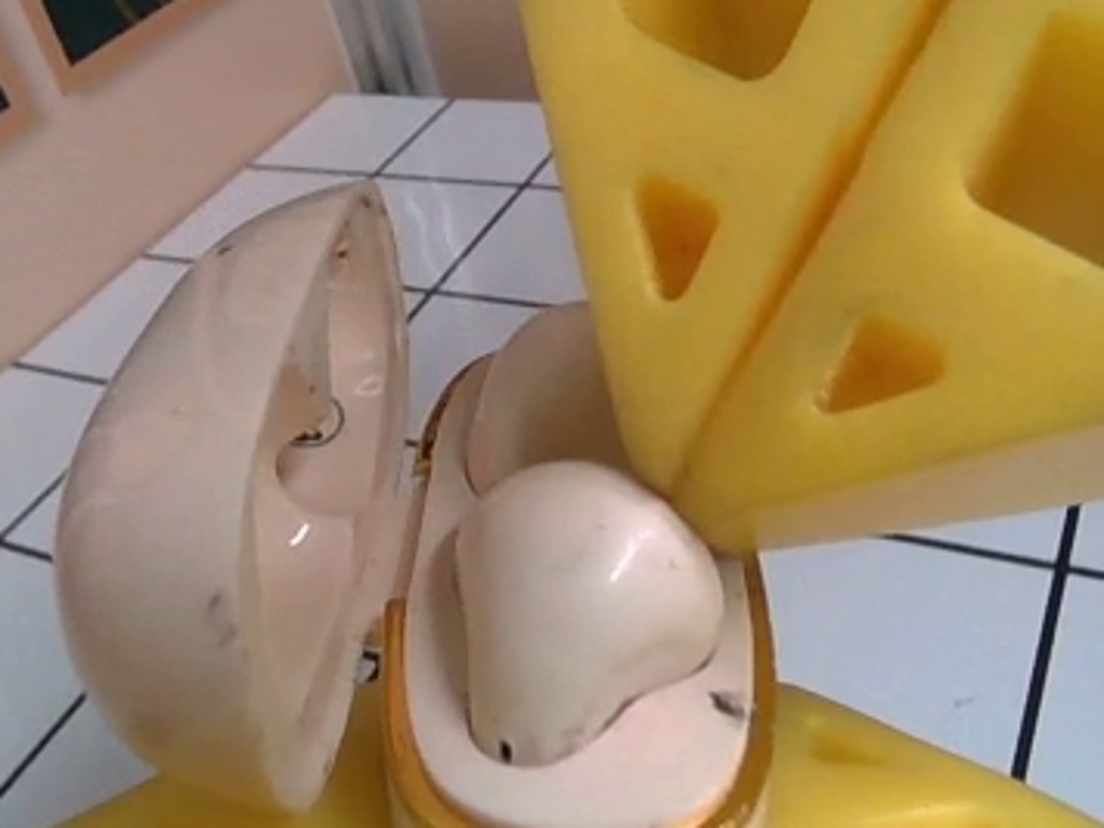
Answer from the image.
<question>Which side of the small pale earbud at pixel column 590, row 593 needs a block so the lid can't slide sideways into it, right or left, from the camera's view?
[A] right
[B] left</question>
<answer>[B]</answer>
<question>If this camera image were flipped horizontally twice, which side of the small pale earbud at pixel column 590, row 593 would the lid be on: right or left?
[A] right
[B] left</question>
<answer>[B]</answer>
